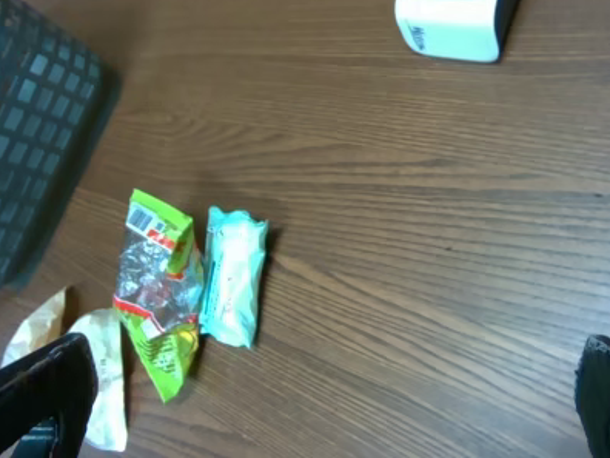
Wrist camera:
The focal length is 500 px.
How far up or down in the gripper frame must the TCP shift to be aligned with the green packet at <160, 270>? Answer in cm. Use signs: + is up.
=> -20.5
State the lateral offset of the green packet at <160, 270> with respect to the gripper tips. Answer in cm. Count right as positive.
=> -16.5
